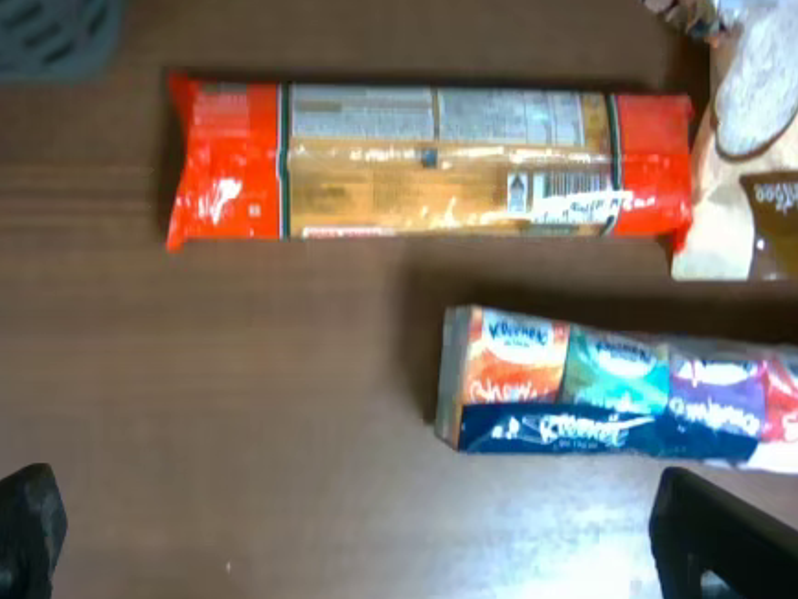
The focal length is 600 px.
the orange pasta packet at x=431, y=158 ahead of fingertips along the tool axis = 24.4 cm
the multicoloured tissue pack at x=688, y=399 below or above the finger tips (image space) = above
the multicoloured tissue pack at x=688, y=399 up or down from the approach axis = down
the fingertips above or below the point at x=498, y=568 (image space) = above
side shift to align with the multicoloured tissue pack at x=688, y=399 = right: 16.3 cm
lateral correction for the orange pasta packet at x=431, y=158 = right
